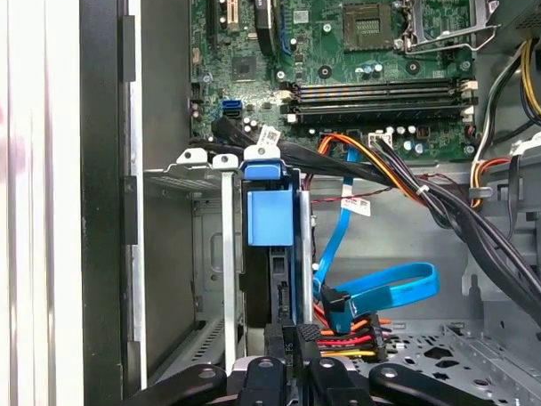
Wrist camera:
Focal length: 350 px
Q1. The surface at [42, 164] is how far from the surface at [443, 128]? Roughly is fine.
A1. around 38 cm

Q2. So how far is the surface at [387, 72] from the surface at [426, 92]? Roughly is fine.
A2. around 4 cm

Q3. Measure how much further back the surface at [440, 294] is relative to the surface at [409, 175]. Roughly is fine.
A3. around 7 cm

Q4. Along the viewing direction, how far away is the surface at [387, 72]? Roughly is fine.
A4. around 30 cm

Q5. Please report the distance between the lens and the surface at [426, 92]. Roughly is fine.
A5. around 29 cm

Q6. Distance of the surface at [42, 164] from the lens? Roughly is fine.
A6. around 35 cm

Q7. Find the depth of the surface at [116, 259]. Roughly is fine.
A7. around 16 cm

